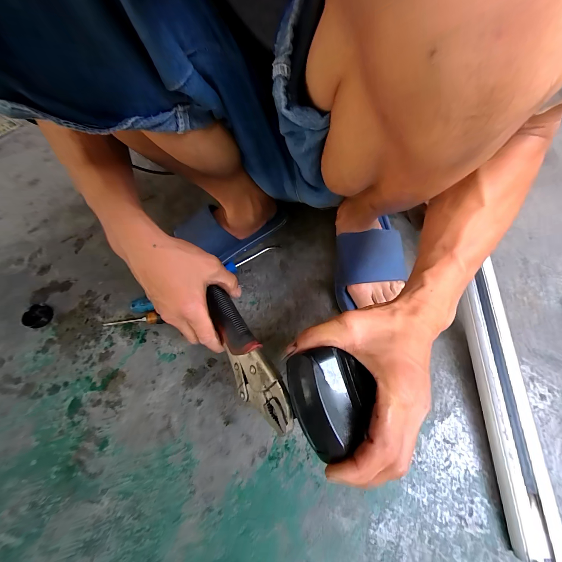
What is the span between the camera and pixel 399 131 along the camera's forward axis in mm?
129

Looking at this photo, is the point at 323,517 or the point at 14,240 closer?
the point at 323,517

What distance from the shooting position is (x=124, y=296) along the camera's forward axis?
1.628 feet

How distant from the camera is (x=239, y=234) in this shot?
47.5 cm

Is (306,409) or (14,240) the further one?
(14,240)

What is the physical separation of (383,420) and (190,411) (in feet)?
1.035

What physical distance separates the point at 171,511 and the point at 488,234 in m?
0.487

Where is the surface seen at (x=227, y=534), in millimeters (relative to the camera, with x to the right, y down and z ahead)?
(-66, 311, 310)

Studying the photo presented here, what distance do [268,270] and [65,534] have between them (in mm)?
455

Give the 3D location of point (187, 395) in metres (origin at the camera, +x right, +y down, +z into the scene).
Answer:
(-0.146, 0.177, 0.392)

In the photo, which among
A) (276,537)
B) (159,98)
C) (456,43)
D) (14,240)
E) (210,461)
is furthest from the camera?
(14,240)

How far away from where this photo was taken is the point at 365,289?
422 mm

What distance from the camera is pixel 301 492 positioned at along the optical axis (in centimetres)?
32.8

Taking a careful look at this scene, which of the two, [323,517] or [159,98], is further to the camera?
[323,517]

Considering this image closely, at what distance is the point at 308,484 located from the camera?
1.088 feet

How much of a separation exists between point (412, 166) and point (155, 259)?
23.4 cm

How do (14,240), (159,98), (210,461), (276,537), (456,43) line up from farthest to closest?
(14,240)
(210,461)
(276,537)
(159,98)
(456,43)

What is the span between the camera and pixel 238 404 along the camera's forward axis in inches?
15.16

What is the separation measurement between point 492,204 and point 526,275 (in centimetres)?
32.8

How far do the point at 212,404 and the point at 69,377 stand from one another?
0.810ft

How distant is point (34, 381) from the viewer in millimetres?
405

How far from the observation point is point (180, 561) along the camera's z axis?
0.303 meters

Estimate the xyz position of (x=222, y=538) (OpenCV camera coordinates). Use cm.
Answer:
(-7.2, 31.4, 30.9)
